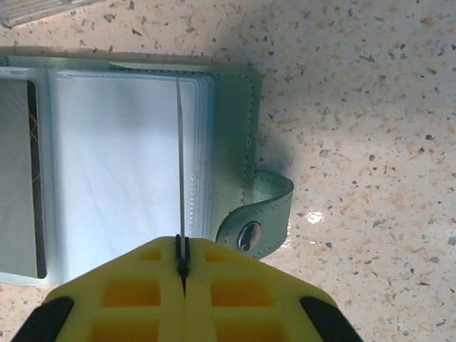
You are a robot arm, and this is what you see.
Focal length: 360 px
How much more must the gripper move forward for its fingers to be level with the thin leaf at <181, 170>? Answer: About 5.5 cm.
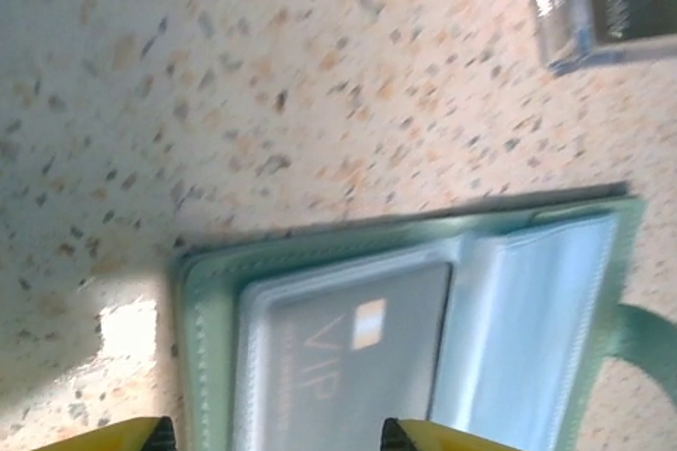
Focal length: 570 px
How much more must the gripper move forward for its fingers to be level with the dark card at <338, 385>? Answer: About 3.4 cm.
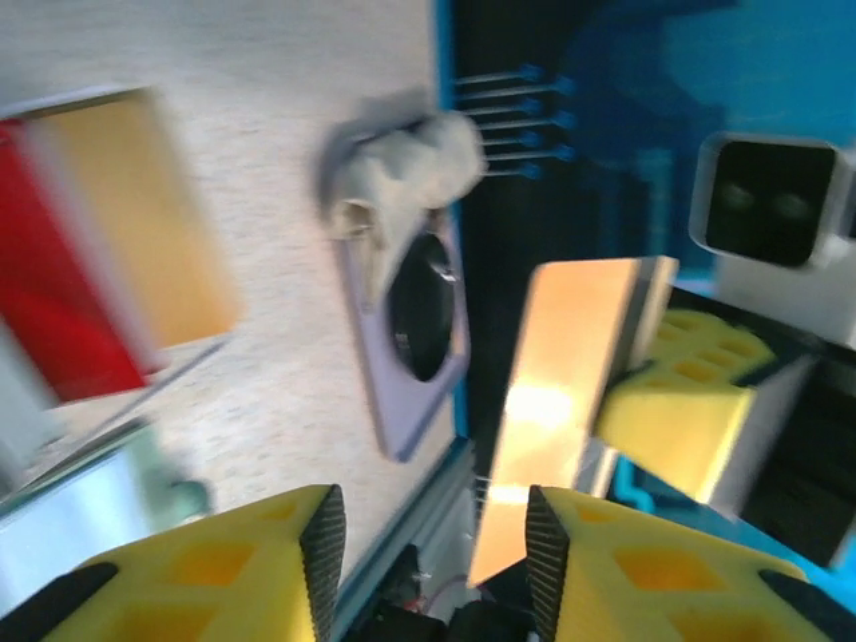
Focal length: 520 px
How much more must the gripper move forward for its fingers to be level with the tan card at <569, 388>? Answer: About 4.0 cm.
